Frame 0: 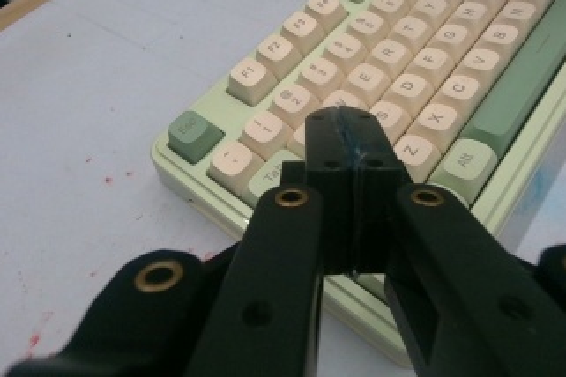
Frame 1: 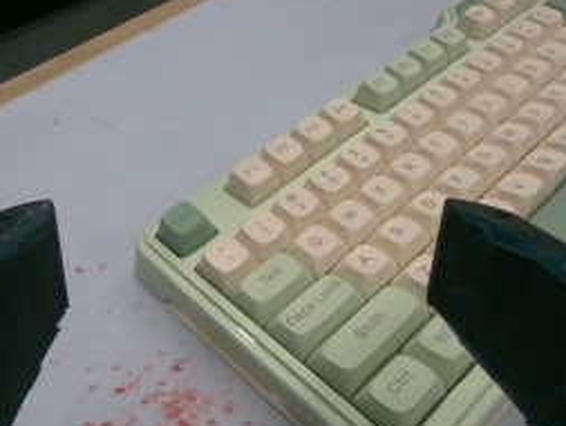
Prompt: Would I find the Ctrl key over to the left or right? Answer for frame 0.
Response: left

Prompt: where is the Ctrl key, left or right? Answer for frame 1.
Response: right

